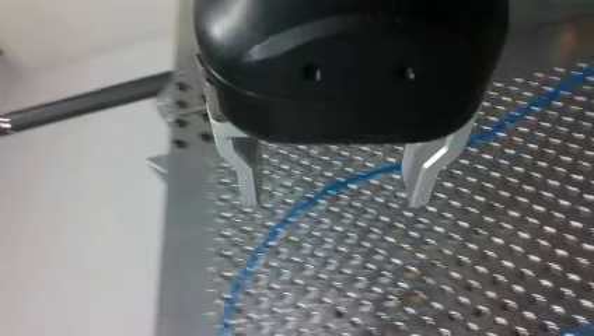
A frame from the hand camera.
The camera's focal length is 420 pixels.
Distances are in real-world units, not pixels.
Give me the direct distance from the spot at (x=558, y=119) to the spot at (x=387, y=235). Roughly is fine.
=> ~19 cm
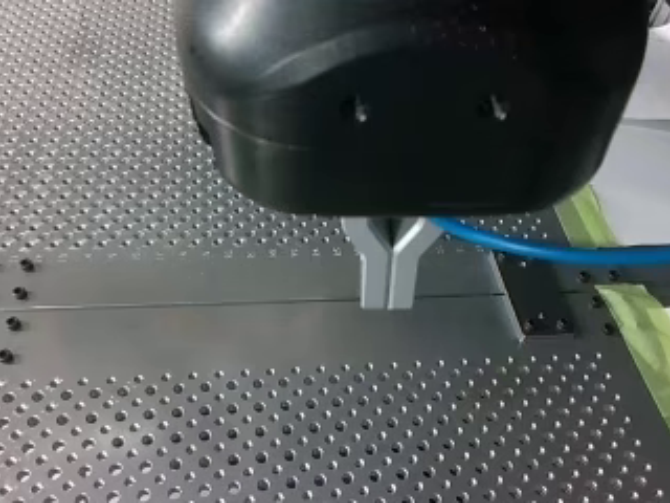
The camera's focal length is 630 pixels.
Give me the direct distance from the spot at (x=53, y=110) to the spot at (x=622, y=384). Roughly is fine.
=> ~62 cm
